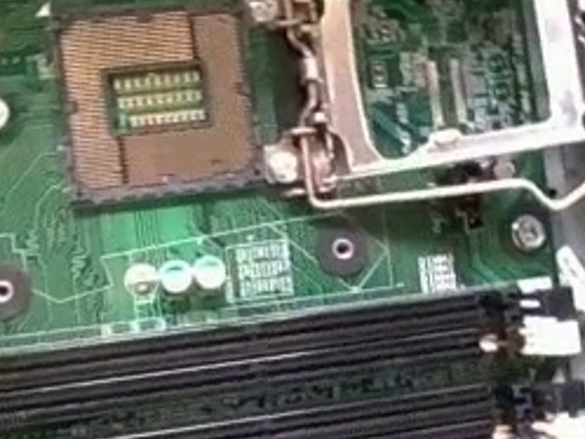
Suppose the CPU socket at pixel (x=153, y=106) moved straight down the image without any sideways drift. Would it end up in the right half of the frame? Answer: no
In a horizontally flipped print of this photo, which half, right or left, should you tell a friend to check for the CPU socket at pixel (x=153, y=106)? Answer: right
